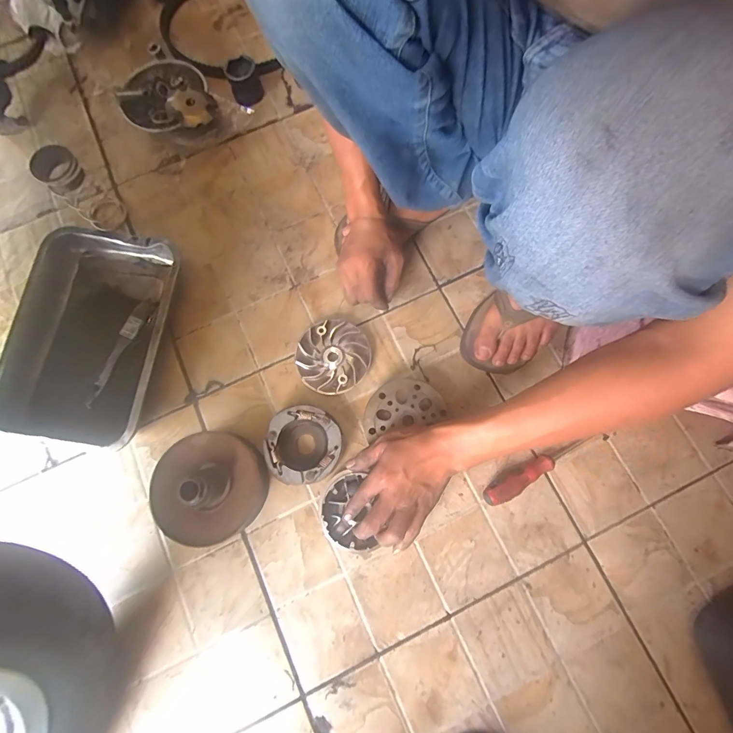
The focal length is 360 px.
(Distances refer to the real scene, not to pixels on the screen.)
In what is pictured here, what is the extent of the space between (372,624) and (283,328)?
417 mm

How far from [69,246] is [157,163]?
0.649 ft

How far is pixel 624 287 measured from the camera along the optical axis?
16.3 cm

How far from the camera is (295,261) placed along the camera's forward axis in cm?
57.9

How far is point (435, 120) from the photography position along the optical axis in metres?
0.337

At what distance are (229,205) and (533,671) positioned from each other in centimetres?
79.1

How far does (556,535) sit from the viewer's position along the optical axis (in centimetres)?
48.1

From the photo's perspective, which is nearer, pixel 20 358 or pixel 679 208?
pixel 679 208

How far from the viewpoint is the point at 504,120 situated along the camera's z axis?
38.2cm

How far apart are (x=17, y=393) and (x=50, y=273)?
0.592 feet

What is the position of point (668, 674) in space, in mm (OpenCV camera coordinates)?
(369, 376, 445)

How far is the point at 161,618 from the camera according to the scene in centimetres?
47.2

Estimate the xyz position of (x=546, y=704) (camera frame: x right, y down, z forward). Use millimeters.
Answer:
(218, 408, 440)

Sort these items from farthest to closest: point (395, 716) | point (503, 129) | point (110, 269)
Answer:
point (110, 269) > point (395, 716) > point (503, 129)

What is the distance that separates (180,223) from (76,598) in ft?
1.699

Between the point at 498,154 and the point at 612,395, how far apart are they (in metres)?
0.237

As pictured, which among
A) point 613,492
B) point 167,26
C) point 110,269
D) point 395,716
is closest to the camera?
point 395,716

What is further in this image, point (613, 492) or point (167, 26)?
point (167, 26)

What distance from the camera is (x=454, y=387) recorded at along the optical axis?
527 mm

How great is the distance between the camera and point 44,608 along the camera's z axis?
343 millimetres

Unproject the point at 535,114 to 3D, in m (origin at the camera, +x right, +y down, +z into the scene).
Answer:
(0.070, -0.104, 0.151)

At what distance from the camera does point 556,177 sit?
0.149 m

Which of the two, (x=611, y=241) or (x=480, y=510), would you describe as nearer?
(x=611, y=241)
